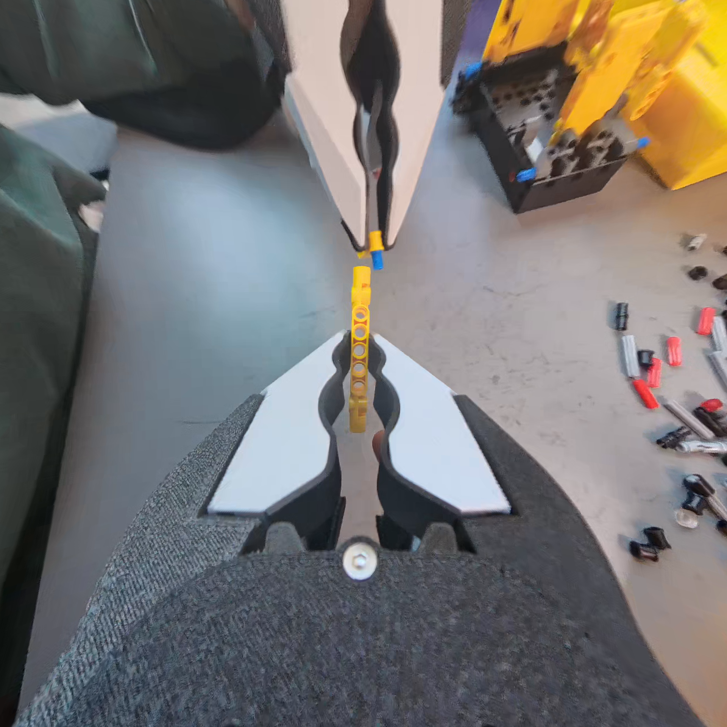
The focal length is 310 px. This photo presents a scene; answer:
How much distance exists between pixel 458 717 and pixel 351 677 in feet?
0.045

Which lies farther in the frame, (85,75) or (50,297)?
(85,75)

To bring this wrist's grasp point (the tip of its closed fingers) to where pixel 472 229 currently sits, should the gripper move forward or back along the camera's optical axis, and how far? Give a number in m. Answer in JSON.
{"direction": "forward", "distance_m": 0.047}

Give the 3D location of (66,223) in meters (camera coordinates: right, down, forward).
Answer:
(-0.178, -0.083, 0.182)

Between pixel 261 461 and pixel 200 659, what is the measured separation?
0.036 metres

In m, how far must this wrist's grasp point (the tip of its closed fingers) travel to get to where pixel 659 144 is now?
0.207

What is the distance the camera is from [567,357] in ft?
0.567

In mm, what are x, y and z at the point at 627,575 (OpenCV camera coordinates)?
(124, 99, 143)

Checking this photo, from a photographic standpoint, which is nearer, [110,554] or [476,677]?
[476,677]

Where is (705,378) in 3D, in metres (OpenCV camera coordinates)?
(0.184, 0.008, 0.164)

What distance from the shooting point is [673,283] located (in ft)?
0.587

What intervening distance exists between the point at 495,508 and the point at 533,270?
17.1 cm

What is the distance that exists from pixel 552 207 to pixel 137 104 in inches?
12.19

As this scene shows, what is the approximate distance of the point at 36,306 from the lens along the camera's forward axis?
0.517ft

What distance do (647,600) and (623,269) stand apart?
0.568ft

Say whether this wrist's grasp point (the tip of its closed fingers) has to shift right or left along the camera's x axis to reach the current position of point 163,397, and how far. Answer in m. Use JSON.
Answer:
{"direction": "left", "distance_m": 0.122}

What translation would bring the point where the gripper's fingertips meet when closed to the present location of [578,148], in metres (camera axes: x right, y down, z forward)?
(0.125, -0.110, 0.024)

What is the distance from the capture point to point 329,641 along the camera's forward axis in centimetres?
4.3

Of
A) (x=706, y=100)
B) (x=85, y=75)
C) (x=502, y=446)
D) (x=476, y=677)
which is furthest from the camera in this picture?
(x=85, y=75)

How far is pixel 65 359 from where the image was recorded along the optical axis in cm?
17.4

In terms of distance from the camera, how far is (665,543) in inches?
5.48

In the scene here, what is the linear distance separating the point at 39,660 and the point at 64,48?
359 mm

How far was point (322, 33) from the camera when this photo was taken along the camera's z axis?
109mm

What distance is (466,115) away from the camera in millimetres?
223

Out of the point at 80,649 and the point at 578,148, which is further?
the point at 578,148

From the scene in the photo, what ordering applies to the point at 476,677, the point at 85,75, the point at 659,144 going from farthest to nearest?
the point at 85,75 > the point at 659,144 > the point at 476,677

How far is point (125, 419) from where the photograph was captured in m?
0.184
